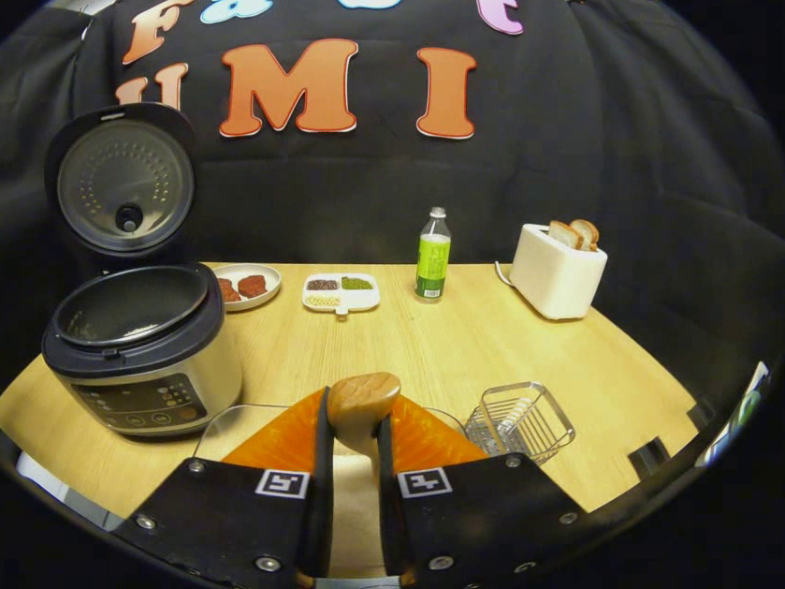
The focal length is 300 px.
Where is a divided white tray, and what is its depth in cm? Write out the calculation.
Pixel: (340, 291)
Edges: (302, 295), (379, 292)
Span in the image = √((379 − 302)² + (295 − 292)²) = 77 px
Real span ≈ 16.0 cm
Depth = focal length × real span ÷ span in the image = 300 × 16.0 ÷ 77 = 62.3 cm
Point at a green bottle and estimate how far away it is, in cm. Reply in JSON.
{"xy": [434, 265], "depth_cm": 56.1}
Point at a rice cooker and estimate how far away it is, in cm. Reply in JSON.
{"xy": [142, 355], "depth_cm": 19.4}
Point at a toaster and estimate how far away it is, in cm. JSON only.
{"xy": [559, 274], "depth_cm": 45.4}
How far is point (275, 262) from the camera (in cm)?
84.1
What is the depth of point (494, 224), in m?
0.779
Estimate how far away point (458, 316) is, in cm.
53.4
